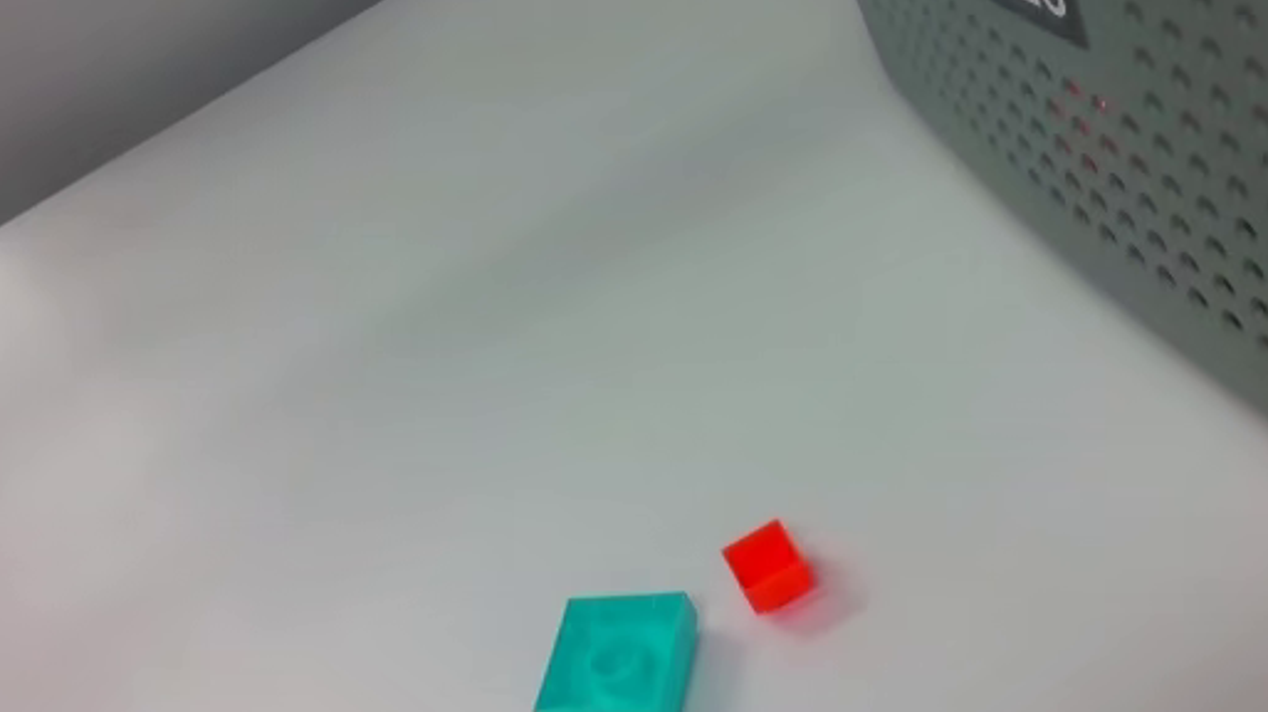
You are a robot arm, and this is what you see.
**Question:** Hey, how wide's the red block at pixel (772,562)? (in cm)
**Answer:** 1.6 centimetres

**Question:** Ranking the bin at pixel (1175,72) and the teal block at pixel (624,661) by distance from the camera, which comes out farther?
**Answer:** the teal block

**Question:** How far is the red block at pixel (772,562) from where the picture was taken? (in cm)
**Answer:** 34.0 centimetres

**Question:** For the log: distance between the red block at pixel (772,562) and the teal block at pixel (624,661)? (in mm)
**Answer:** 40 millimetres

